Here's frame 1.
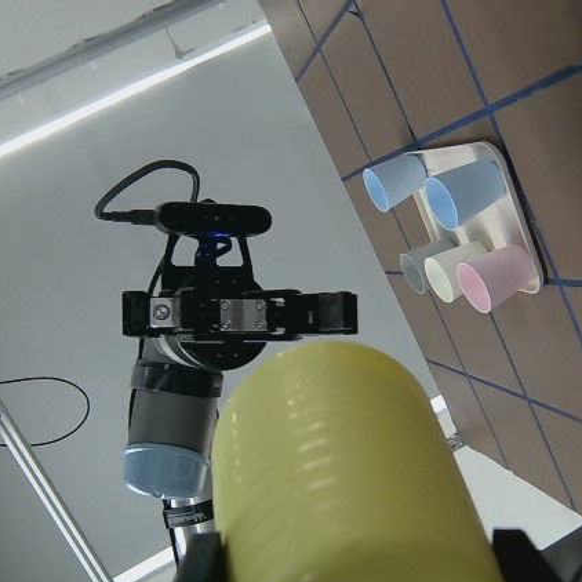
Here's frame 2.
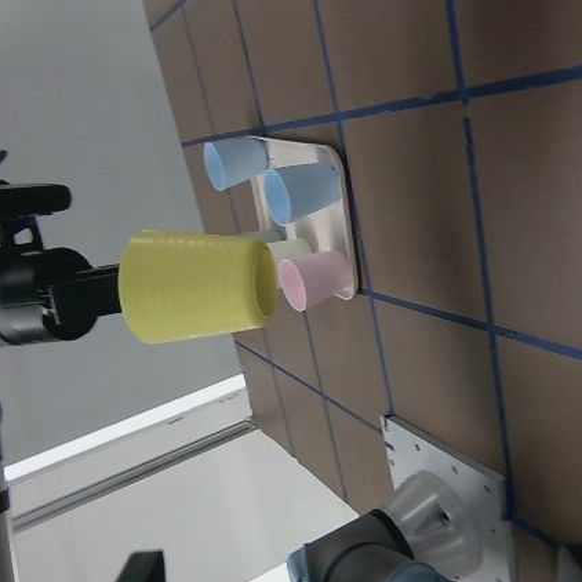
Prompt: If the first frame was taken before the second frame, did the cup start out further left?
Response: no

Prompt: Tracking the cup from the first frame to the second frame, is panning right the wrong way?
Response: yes

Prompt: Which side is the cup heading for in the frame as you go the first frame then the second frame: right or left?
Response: left

